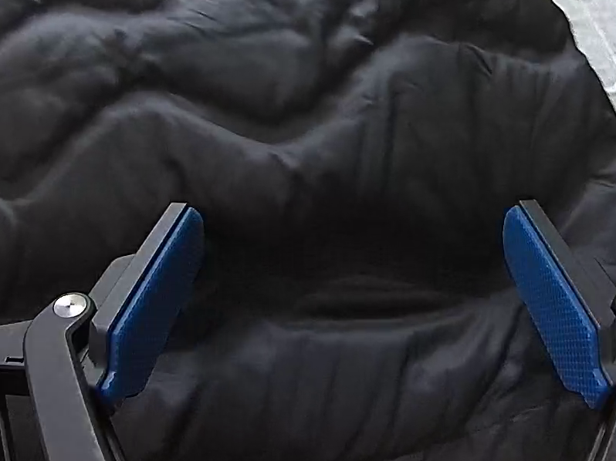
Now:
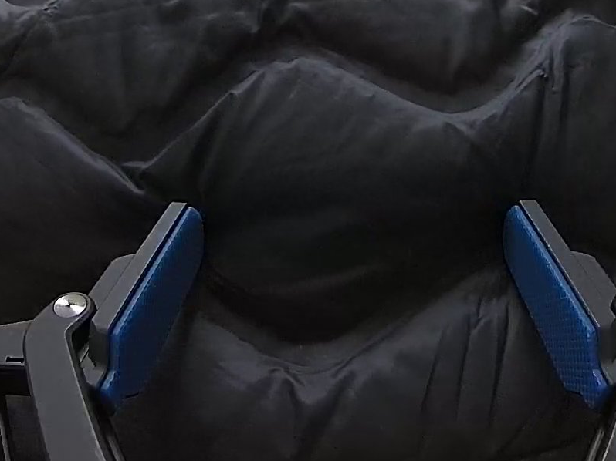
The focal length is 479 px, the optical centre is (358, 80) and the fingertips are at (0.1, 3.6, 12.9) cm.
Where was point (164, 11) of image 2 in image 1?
[43, 74]
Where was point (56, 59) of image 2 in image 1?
out of view
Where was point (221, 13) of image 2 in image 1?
[87, 71]
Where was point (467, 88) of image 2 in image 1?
[293, 119]
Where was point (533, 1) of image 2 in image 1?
[366, 29]
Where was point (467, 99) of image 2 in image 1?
[293, 130]
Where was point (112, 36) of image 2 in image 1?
[6, 99]
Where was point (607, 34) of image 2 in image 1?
[442, 53]
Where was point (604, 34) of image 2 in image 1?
[440, 53]
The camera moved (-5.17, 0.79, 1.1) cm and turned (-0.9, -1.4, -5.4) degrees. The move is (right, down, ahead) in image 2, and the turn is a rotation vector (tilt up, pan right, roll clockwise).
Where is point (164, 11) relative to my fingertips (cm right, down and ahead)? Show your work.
In image 1: (43, 74)
Lens distortion: too large to triangulate
Depth ≈ 14.2 cm
Right of the camera ≈ -6.2 cm
Down from the camera ≈ -2.2 cm
Offset = (right, down, depth) - fingertips = (-6.2, -2.2, 14.2) - (0.1, 3.6, 12.9) = (-6.3, -5.8, 1.3) cm
Between the fingers? no
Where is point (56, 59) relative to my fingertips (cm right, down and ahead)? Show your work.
In image 1: out of view, so can't triangulate
Depth ≈ 13.5 cm
Right of the camera ≈ -9.9 cm
Down from the camera ≈ -0.7 cm
Offset = (right, down, depth) - fingertips = (-9.9, -0.7, 13.5) - (0.1, 3.6, 12.9) = (-10.0, -4.3, 0.6) cm
Between the fingers? no
